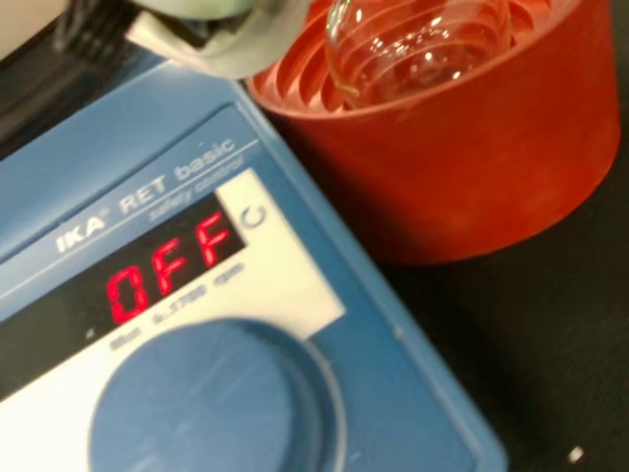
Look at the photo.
A string stretched from the red lit display near 168,271 to the spot at pixel 538,154 would measure 87 millimeters.
Relative to the camera, the red lit display near 168,271 sits at a depth of 116 millimeters.
Relative to the camera, the spot at pixel 110,450 sits at a depth of 87 millimeters.
The spot at pixel 384,230 sits 156 millimeters from the camera.
Looking through the camera, the spot at pixel 538,154 is about 139 millimeters away.
Of the spot at pixel 142,239 and the spot at pixel 251,340, the lower depth value goes to the spot at pixel 251,340.
The straight-line distance between the spot at pixel 385,151 and the spot at pixel 251,340 is 62 millimeters.
From where the picture was taken, the spot at pixel 385,151 is about 135 millimeters away.
